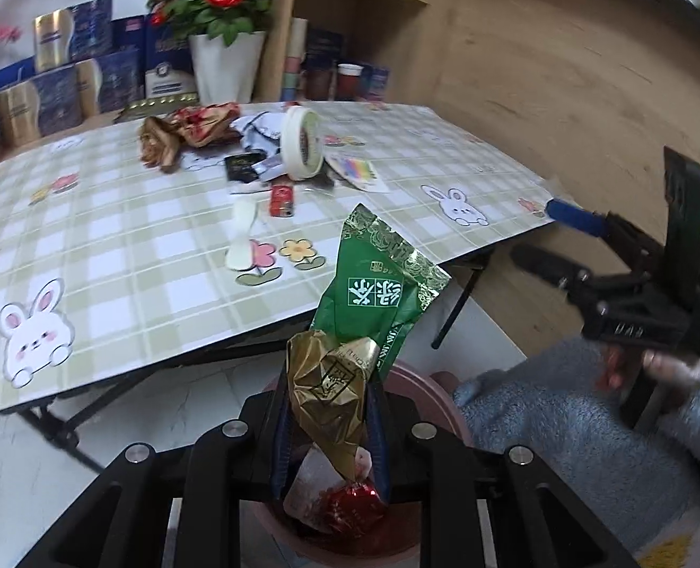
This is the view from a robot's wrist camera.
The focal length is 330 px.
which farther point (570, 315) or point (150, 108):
point (570, 315)
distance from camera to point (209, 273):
239 mm
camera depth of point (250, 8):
468 mm
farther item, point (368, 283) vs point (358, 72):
point (358, 72)
